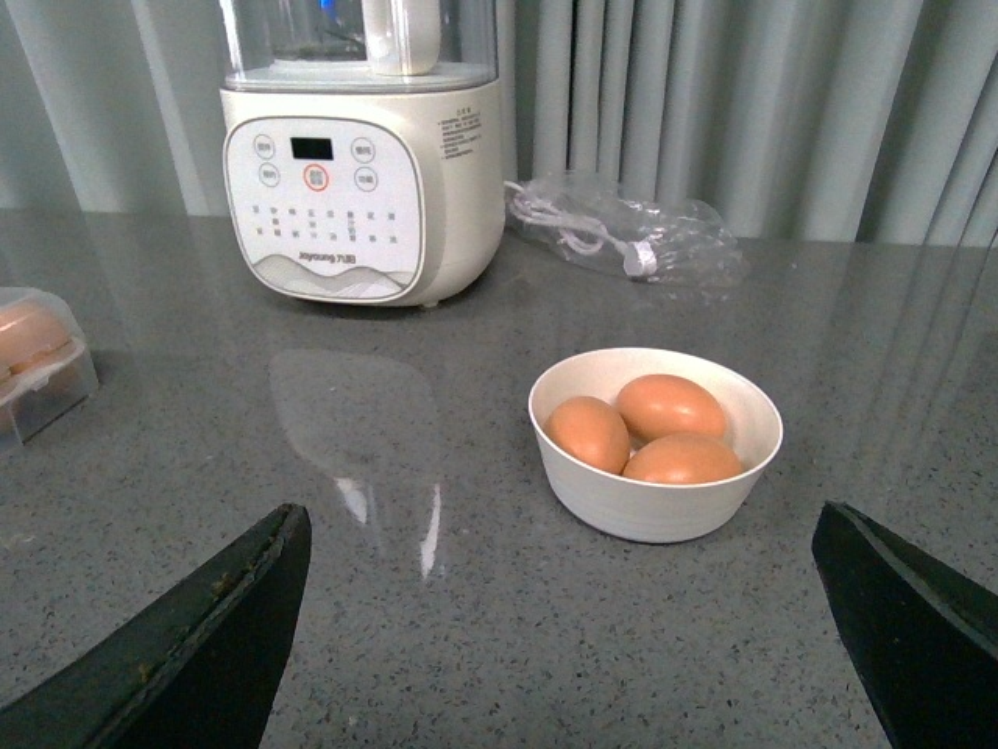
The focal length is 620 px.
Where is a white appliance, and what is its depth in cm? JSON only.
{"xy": [362, 102], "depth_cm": 40.2}
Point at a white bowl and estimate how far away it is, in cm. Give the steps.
Pixel: (640, 511)
Endpoints: (540, 445), (780, 445)
Size in the image = 780 − 540 = 240 px
Physical size ≈ 10.6 cm
Depth = focal length × physical size / size in the image = 620 × 10.6 / 240 = 27.4 cm
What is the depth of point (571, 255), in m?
0.611
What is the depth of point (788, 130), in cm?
63.0
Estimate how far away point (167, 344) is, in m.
0.463
